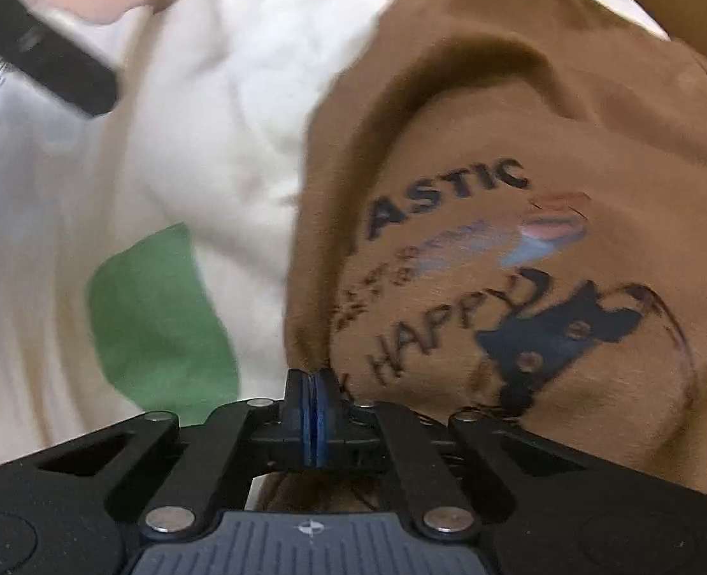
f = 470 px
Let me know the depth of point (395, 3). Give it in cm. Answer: 20.2cm
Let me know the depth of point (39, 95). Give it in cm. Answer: 16.5cm
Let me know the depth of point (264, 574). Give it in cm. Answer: 4.9cm
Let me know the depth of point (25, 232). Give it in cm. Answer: 15.1cm
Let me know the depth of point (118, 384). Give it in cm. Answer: 14.7cm
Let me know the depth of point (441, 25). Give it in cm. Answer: 17.2cm
